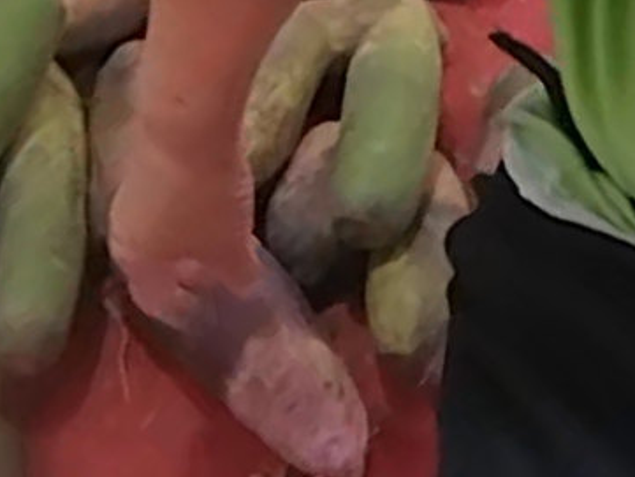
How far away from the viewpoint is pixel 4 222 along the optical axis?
27.49 inches

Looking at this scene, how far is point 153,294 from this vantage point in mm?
576

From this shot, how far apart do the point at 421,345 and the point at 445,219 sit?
99mm

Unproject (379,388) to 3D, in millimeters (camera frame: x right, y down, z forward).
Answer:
(39, 95, 729)

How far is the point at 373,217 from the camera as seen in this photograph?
66.8 centimetres

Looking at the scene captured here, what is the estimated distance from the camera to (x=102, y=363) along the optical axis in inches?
29.06

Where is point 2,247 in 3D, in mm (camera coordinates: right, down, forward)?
(-182, 6, 687)

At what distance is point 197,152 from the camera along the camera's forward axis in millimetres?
487

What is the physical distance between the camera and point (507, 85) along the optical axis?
2.412ft

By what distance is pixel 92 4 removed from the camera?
2.576ft

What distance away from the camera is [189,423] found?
0.698 m

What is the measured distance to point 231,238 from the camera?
53.7 cm

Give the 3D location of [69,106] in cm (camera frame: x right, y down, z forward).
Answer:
(-15.9, -8.5, 76.5)
